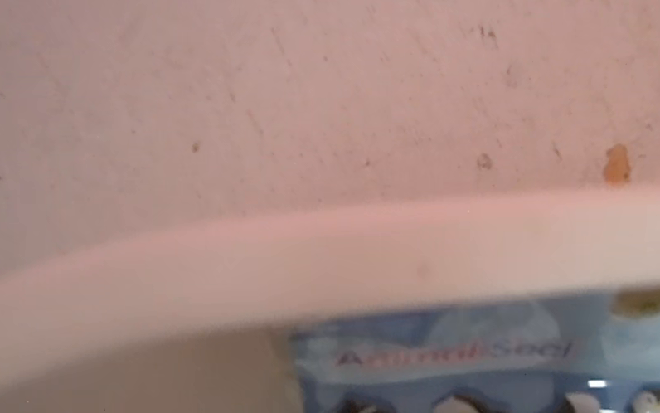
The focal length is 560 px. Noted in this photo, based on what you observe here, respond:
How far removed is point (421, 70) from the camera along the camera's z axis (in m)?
0.097

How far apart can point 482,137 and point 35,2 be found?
76 mm

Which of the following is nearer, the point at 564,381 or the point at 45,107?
the point at 564,381

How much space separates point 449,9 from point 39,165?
72mm

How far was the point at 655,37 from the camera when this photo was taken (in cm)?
9.5

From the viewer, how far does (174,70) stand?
0.099 m

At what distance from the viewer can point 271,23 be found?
98 millimetres

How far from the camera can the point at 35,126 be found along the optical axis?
0.101m

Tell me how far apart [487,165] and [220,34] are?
0.051 m

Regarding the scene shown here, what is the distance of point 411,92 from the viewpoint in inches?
3.85

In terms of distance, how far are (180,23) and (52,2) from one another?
0.76 inches

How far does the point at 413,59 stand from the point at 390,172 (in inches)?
0.75

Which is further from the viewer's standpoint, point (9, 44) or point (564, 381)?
point (9, 44)

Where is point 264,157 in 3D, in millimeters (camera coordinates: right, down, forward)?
(-10, -8, 100)

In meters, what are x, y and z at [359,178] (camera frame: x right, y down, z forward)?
(0.006, -0.005, 0.100)

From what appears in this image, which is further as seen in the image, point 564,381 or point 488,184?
point 488,184

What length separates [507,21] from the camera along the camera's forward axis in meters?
0.096

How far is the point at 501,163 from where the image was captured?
98mm

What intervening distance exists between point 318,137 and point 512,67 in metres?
0.037

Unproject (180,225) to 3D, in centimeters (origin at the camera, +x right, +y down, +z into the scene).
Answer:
(-2.4, 0.3, 10.2)

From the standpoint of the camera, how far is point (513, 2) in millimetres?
95
